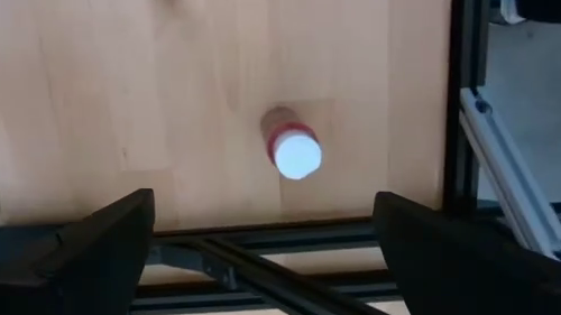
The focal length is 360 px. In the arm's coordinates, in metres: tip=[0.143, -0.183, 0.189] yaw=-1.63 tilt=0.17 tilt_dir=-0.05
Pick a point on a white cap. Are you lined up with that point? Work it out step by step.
White cap: pixel (292, 147)
Where the gripper would land: (242, 122)
Error right in the image ≈ 0.026 m
Error up in the image ≈ -0.002 m
Image right, in the arm's axes = (cos(yaw), sin(yaw)) = (cos(-1.63), sin(-1.63)) = (-0.059, -0.998)
Image up, in the arm's axes = (-sin(yaw), cos(yaw)) = (0.998, -0.059)
Move = error right * image right + error up * image up = 0.026 * (-0.059, -0.998) + (-0.002) * (0.998, -0.059) = (-0.004, -0.026) m
Goal = tip + move = (0.143, -0.183) + (-0.004, -0.026) = (0.139, -0.209) m
Length of the move = sqrt((-0.004)^2 + (-0.026)^2) = 0.026 m
Lined up (within 0.02 m)? 0.026 >= 0.02, so no
